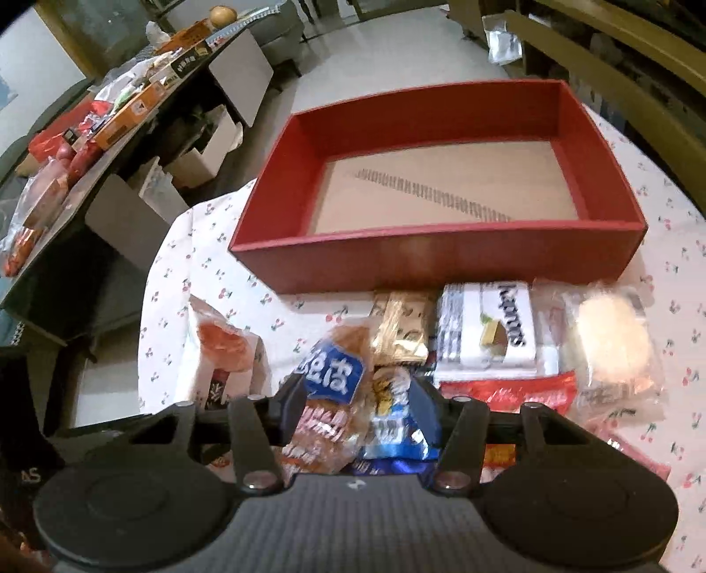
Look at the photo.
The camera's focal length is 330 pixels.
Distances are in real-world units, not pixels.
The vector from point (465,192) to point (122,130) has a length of 65.2 centimeters.
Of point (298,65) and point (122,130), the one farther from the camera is point (298,65).
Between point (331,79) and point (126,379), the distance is 136.4 centimeters.
